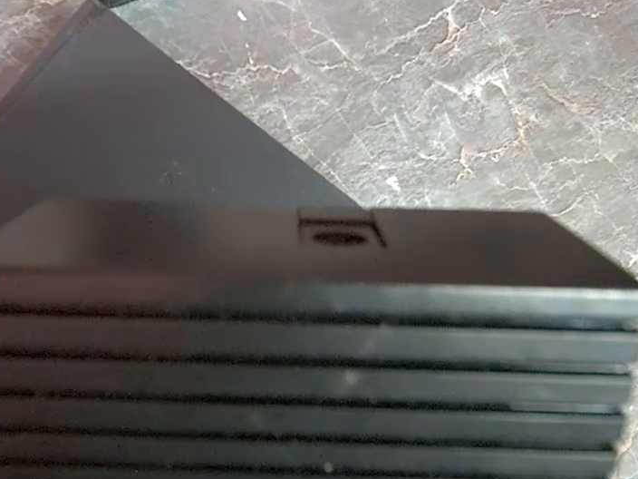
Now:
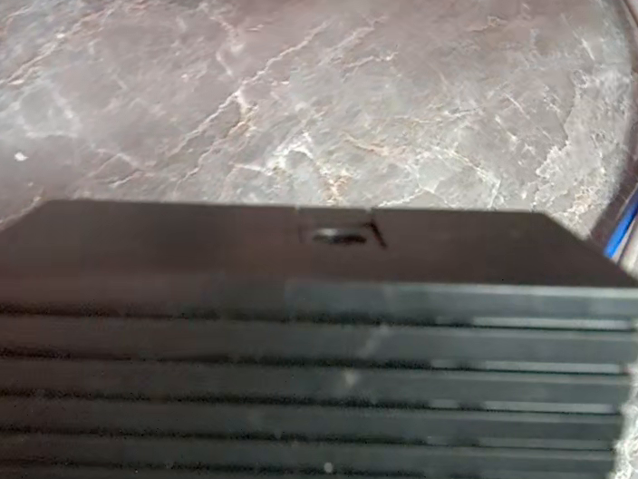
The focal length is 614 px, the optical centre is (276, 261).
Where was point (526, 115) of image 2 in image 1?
out of view
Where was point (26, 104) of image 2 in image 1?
out of view
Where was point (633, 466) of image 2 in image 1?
out of view
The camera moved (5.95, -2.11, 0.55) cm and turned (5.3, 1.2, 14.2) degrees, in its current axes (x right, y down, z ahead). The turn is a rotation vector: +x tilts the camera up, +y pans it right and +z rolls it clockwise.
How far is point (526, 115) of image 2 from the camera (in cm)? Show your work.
In image 1: out of view, so can't triangulate
Depth by eye: about 29.3 cm
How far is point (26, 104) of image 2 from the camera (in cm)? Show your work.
In image 1: out of view, so can't triangulate
Depth by eye: about 23.4 cm
